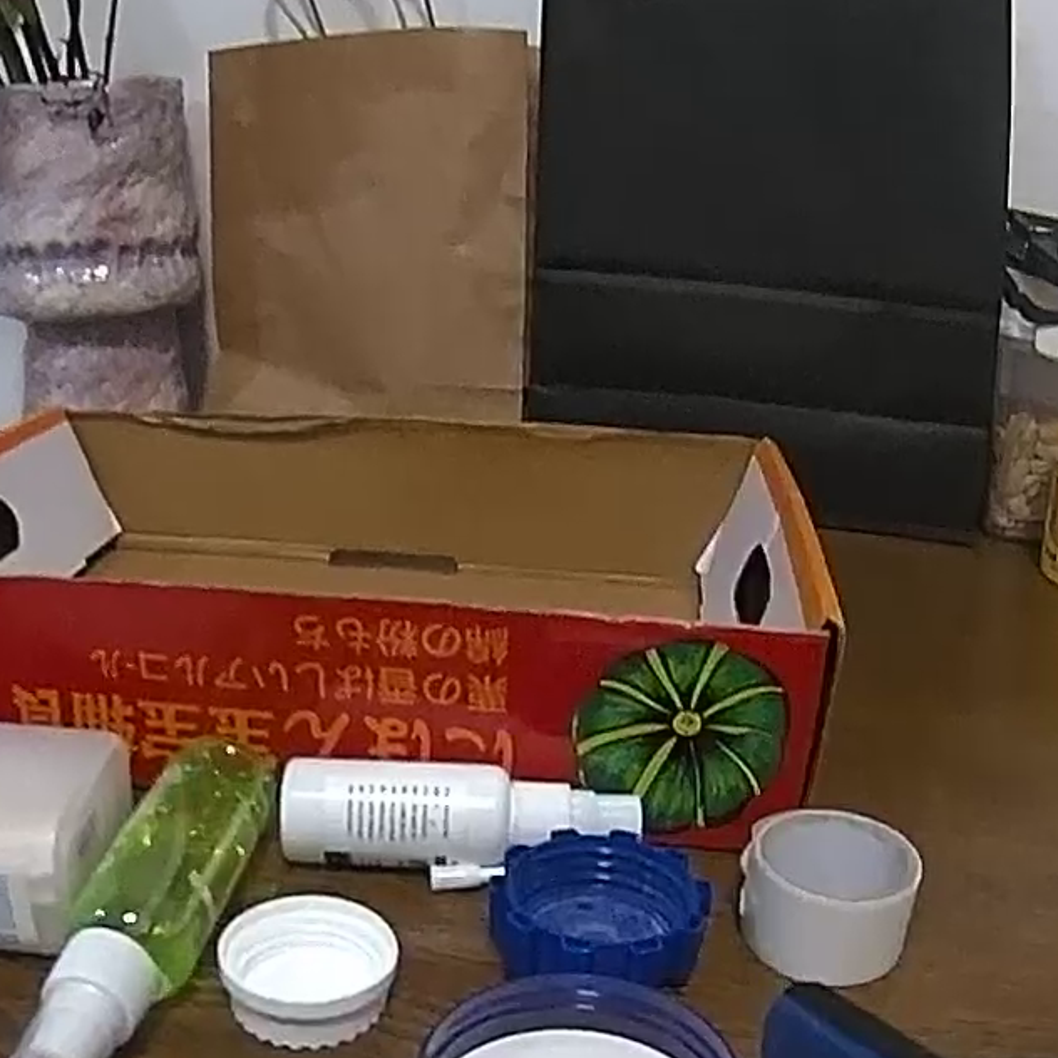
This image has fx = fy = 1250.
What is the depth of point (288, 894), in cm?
33.3
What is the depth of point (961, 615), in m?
0.53
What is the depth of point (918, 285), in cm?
58.1
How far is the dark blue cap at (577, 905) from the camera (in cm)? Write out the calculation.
Actual span ≈ 5.4 cm
Edges: (488, 899), (710, 916)
Apparent span = sqrt((710 - 488)^2 + (916 - 899)^2) = 223 px
Depth = focal length * actual span / apparent span = 1250 * 5.4 / 223 = 30.3 cm
